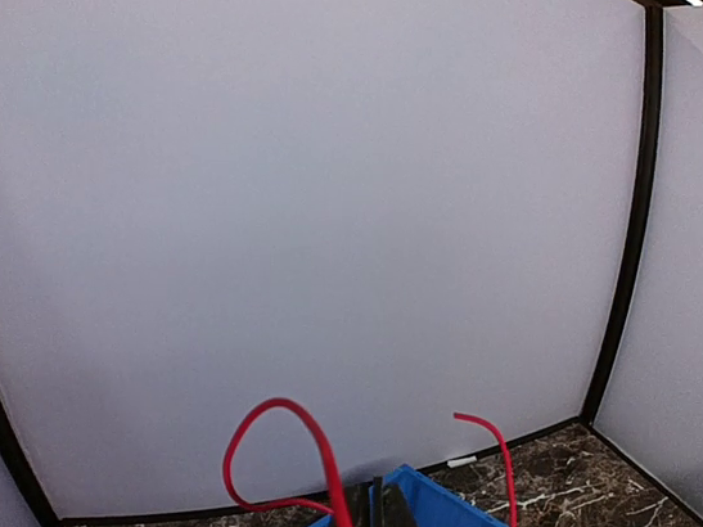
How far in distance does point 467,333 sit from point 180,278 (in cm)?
47.4

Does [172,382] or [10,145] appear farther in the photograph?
[172,382]

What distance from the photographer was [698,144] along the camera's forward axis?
63.5cm

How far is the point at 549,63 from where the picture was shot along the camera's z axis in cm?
62.8

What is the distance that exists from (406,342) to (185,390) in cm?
35.5

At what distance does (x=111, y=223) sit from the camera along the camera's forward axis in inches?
19.90

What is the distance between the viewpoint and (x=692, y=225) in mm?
674

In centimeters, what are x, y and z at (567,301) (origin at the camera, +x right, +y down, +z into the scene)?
(42.8, 7.5, 80.1)

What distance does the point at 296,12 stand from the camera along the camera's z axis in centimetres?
49.5

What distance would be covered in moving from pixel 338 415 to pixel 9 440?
1.840 ft

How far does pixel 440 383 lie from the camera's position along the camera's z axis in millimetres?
755

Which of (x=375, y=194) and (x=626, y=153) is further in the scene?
(x=626, y=153)

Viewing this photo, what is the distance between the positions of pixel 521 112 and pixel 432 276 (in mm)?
301

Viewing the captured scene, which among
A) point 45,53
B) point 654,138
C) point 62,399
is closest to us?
point 45,53

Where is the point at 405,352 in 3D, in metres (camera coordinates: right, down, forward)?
(0.088, 0.146, 0.708)

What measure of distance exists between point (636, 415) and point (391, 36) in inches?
36.21

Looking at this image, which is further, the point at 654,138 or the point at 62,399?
the point at 654,138

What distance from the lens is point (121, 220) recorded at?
1.672 ft

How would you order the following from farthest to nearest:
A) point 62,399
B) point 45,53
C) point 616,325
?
point 616,325
point 62,399
point 45,53

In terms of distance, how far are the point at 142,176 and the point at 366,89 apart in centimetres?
31.2

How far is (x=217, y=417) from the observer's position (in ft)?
2.090

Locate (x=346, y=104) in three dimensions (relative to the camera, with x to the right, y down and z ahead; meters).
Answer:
(-0.007, -0.208, 0.555)

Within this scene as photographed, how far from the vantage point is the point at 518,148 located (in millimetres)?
658
